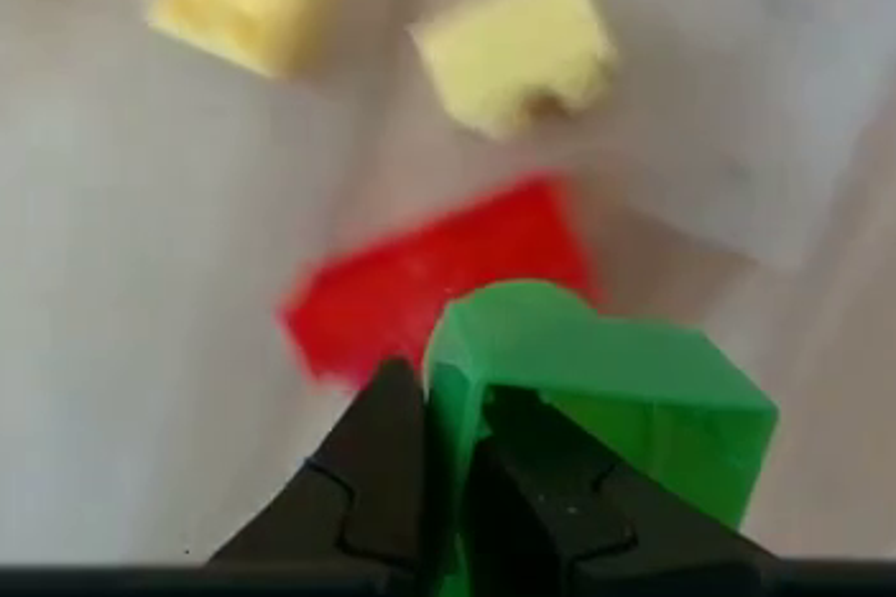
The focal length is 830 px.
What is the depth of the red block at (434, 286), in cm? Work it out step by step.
Actual span: about 6.1 cm
Edge pixels: (294, 337), (573, 236)
Apparent span = sqrt((573 - 294)^2 + (337 - 236)^2) = 297 px
Distance from the camera = focal length * actual span / apparent span = 830 * 6.1 / 297 = 17.0 cm
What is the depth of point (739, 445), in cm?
9.6
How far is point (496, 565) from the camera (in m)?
0.08
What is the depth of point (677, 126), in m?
0.18
